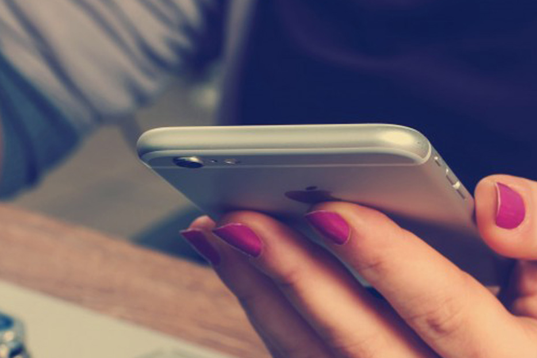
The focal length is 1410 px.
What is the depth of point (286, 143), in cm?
30.5
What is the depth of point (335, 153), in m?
0.302
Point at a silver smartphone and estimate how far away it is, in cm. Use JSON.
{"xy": [323, 177], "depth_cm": 32.2}
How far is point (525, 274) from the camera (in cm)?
38.0
